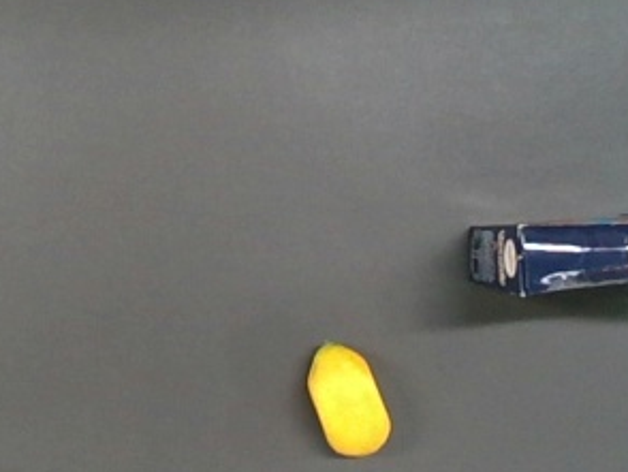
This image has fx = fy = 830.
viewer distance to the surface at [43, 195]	0.601 meters.
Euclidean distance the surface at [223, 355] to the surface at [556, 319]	0.247 meters.
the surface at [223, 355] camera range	0.612 meters.
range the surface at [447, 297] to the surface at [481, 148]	0.112 meters.
